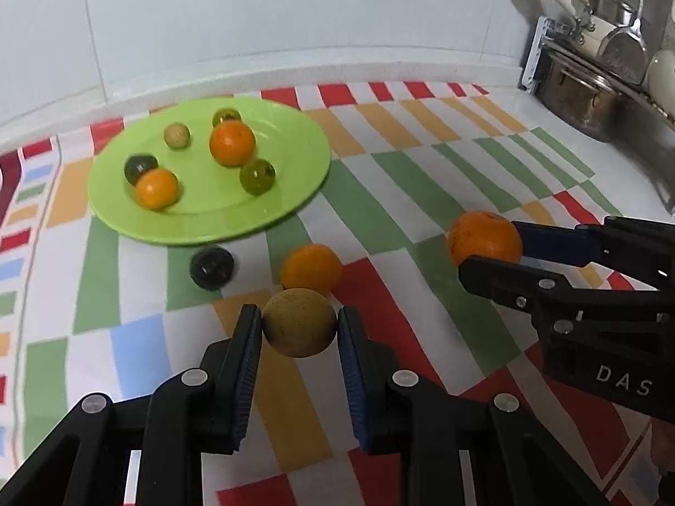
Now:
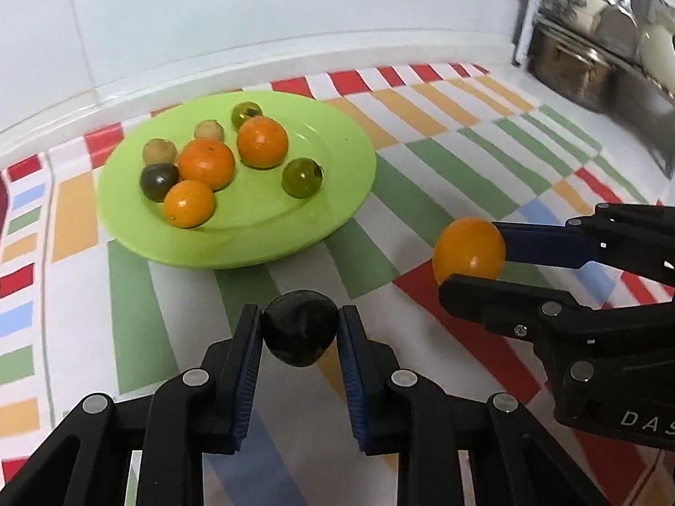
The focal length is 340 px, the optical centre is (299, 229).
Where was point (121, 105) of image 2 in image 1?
[124, 102]
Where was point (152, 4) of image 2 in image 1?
[156, 14]
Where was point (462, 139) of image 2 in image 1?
[434, 154]
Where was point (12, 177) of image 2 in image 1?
[26, 155]
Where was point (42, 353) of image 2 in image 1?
[23, 297]
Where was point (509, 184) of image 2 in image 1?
[472, 199]
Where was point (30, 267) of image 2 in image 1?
[28, 230]
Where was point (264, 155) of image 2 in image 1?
[229, 155]
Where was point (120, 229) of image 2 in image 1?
[100, 206]
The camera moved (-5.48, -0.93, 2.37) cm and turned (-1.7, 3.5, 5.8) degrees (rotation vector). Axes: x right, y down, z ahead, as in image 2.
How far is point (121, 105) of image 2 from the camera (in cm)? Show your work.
Match in image 1: (124, 102)
Lens distortion: too large to triangulate
Depth ~ 28.8 cm
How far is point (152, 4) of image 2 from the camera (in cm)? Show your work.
Match in image 1: (156, 14)
Lens distortion: too large to triangulate
Depth ~ 24.7 cm
